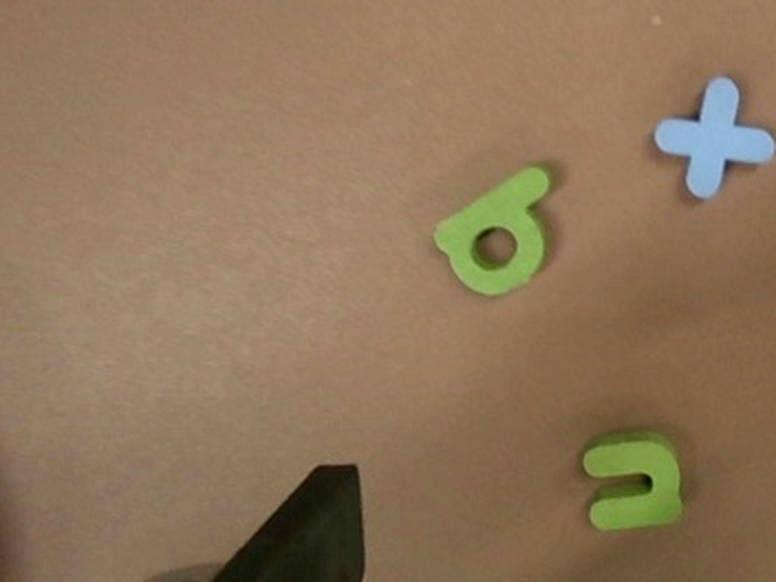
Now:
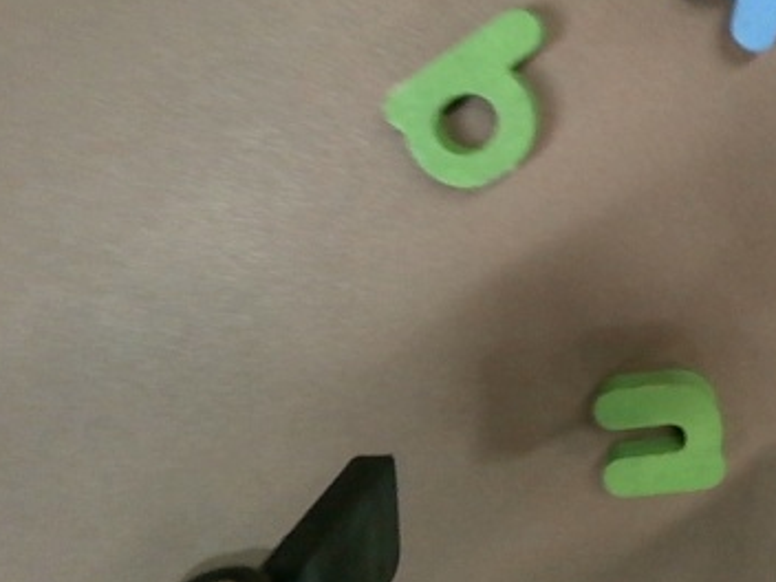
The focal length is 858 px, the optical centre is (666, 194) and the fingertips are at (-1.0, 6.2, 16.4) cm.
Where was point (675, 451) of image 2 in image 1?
[644, 494]
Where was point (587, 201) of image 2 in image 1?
[581, 304]
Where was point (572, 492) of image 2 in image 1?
[564, 527]
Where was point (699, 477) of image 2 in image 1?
[663, 514]
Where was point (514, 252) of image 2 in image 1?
[525, 342]
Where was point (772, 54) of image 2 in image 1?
[716, 199]
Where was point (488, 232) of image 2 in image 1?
[506, 327]
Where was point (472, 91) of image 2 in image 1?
[498, 224]
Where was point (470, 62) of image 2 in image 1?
[498, 203]
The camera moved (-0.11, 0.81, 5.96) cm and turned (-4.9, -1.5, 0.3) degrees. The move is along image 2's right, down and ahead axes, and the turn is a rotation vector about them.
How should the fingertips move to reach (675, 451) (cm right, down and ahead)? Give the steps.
In image 1: (644, 494)
Lens distortion: small
With the camera's turn undone = (644, 494) rotated by (4.9, 1.5, -0.3) degrees = (668, 414)
Shift in y = 414 − 451 = -37 px
Pixels from centre = 414 − 194 = 220 px
Depth = (focal length × move down − pixels from centre × move ahead) ÷ shift = (858 × 0.81 − 220 × 5.96) ÷ (-37) = (694.98 − 1311.2) ÷ (-37) = -616.22 ÷ (-37) = 16.7 cm
Right of the camera = (x − centre x) × depth ÷ focal length = (675 − 666) × 16.7 ÷ 858 = 0.2 cm
Down from the camera = (y − centre y) × depth ÷ focal length = (451 − 194) × 16.7 ÷ 858 = 5.0 cm
Offset = (right, down, depth) − fingertips = (0.2, 5.0, 16.7) − (-1.0, 6.2, 16.4) = (1.2, -1.2, 0.3) cm
Would closing now pinch that exact spot? maybe
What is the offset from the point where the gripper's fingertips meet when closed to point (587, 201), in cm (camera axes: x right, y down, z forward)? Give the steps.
In image 1: (581, 304)
Lens distortion: small
With the camera's turn undone = (581, 304) rotated by (4.9, 1.5, -0.3) degrees = (605, 230)
Shift in y = 230 − 201 = 29 px
Pixels from centre = 230 − 194 = 36 px
Depth = (focal length × move down − pixels from centre × move ahead) ÷ shift = (858 × 0.81 − 36 × 5.96) ÷ 29 = (694.98 − 214.56) ÷ 29 = 480.42 ÷ 29 = 16.6 cm
Right of the camera = (x − centre x) × depth ÷ focal length = (587 − 666) × 16.6 ÷ 858 = -1.5 cm
Down from the camera = (y − centre y) × depth ÷ focal length = (201 − 194) × 16.6 ÷ 858 = 0.1 cm
Offset = (right, down, depth) − fingertips = (-1.5, 0.1, 16.6) − (-1.0, 6.2, 16.4) = (-0.5, -6.1, 0.2) cm
Would closing now pinch that exact spot? no
